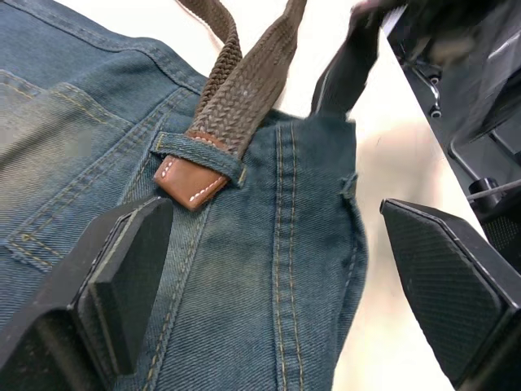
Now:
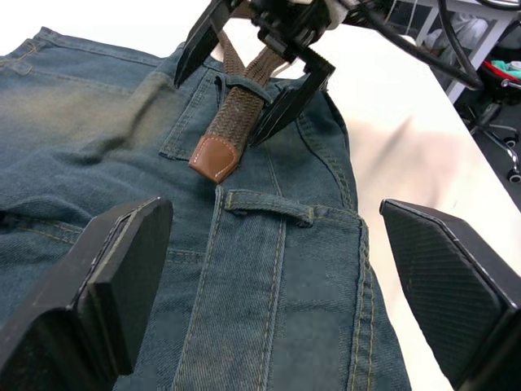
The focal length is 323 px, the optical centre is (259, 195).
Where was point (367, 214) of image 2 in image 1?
hidden
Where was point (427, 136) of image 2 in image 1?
hidden
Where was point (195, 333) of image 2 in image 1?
hidden
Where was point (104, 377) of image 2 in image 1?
on the gripper
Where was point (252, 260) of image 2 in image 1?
hidden
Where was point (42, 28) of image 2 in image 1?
out of view
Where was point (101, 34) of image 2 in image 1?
out of view
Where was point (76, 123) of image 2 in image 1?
out of view
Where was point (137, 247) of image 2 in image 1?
on the gripper
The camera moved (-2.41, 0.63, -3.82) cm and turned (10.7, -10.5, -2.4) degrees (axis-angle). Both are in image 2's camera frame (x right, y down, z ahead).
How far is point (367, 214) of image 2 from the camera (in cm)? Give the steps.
Match in image 1: hidden, so can't triangulate
Depth by eye ≈ 25.7 cm
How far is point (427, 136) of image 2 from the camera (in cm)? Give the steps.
Match in image 1: hidden, so can't triangulate
Depth by eye ≈ 35.2 cm
